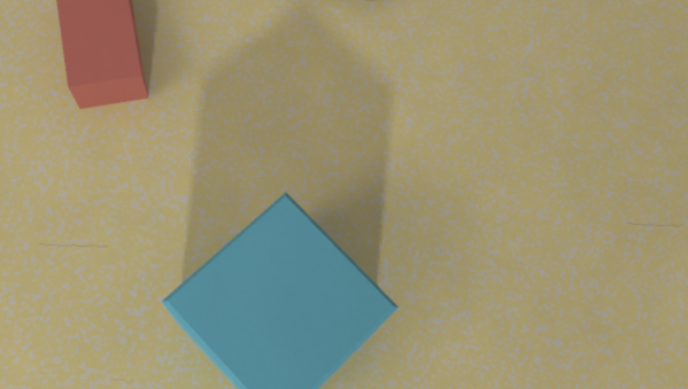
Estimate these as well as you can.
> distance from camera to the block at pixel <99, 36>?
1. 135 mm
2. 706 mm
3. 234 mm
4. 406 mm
3.
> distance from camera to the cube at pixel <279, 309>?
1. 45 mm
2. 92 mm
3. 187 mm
3.
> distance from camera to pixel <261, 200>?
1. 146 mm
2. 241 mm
2.
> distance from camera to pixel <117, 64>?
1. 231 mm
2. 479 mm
1.
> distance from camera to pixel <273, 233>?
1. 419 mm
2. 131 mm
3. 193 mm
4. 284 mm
3.
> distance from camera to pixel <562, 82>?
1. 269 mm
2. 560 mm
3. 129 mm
1.
